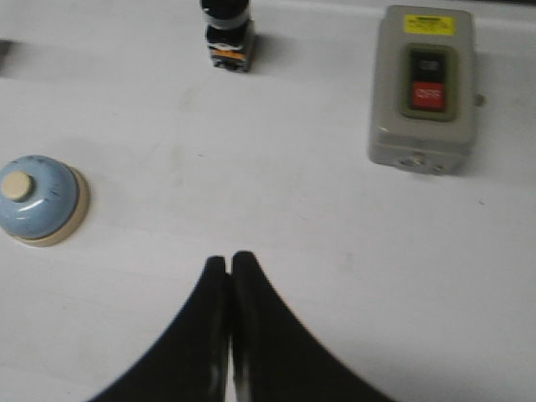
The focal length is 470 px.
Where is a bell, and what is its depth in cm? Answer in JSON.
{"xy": [34, 198], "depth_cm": 31.3}
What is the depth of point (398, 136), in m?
0.29
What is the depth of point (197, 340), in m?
0.08
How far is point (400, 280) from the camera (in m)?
0.30
